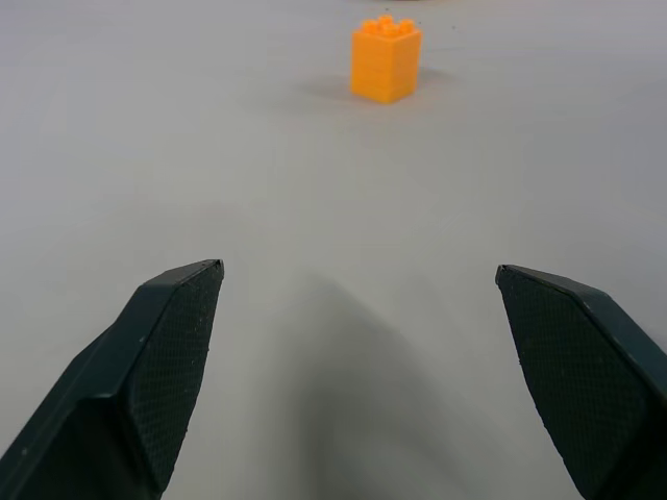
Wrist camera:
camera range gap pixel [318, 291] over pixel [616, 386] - 0.081 m.
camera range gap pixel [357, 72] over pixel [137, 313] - 0.183 m.
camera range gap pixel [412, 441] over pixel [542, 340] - 0.025 m.
